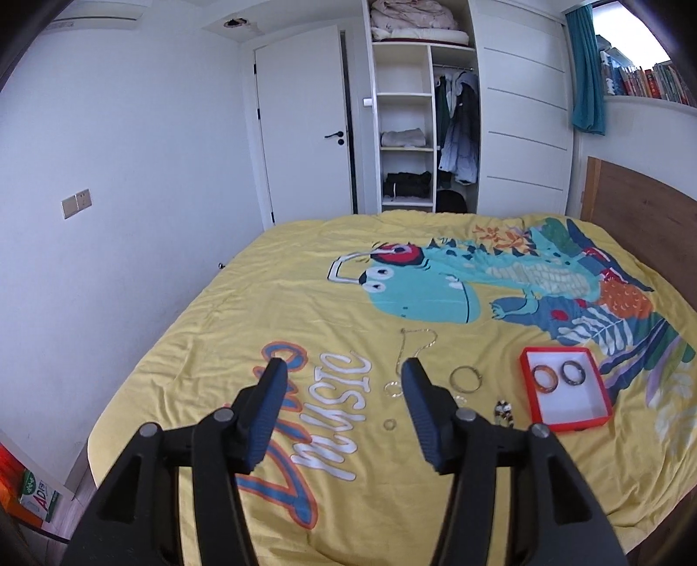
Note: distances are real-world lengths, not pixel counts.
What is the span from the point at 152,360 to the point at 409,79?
2301 mm

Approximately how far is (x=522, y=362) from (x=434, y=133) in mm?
1476

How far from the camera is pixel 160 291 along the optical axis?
1.299 m

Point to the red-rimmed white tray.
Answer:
(575, 405)

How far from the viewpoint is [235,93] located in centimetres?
169.2

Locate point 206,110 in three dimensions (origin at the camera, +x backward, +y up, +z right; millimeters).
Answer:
(-1431, 1342, -1020)

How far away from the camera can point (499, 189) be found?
1.422 meters

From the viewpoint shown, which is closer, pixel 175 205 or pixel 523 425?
pixel 523 425

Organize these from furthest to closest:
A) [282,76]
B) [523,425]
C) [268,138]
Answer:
[268,138], [282,76], [523,425]

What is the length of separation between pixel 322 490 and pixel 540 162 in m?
1.983

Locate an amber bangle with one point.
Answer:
(546, 378)

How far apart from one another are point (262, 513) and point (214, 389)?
29.7cm

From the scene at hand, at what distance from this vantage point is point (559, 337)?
20.72 inches

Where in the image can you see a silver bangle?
(465,378)

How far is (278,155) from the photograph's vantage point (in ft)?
6.805

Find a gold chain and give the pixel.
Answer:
[435,339]

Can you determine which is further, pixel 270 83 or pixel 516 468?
pixel 270 83

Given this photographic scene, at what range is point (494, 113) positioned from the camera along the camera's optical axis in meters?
1.163

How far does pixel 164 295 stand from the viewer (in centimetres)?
133.8

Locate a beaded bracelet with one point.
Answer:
(504,412)

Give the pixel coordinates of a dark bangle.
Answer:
(573, 373)

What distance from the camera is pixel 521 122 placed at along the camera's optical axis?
1.143m

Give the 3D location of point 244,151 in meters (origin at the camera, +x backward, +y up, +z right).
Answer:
(-2.019, 1.257, -0.891)
